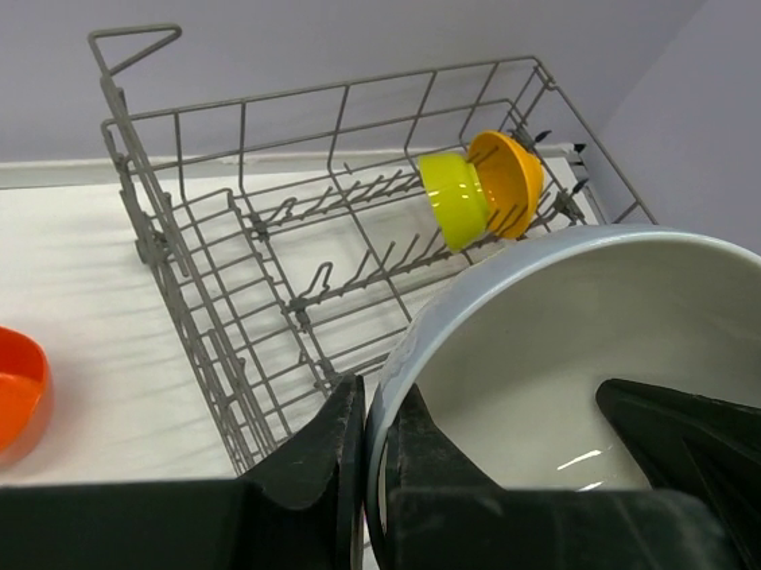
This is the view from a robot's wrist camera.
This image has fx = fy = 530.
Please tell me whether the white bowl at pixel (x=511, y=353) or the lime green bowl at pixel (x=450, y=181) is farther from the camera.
The lime green bowl

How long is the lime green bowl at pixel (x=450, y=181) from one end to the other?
About 9.5 cm

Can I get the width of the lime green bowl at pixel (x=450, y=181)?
About 5.6 cm

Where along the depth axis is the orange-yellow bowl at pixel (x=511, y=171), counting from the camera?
About 57.9 cm

